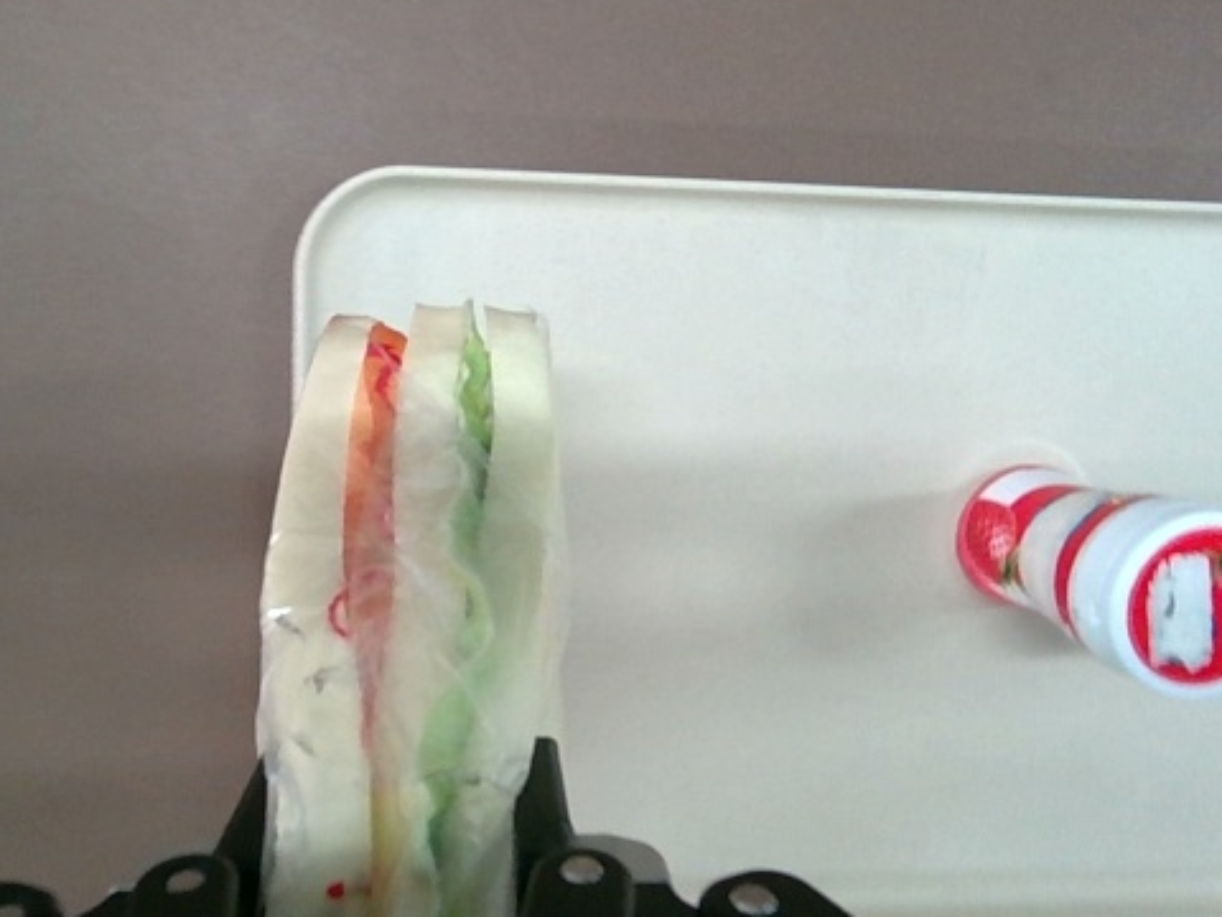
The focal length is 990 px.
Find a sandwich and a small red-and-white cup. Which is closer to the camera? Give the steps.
Sandwich: pixel (418, 645), depth ≈ 14.8 cm
Small red-and-white cup: pixel (1126, 584), depth ≈ 26.4 cm
Comparison: 14.8 < 26.4
Closer to the camera: sandwich
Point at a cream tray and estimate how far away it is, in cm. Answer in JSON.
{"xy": [798, 464], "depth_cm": 33.6}
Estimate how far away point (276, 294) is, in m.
0.318
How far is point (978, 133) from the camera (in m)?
0.330
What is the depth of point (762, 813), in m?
0.351
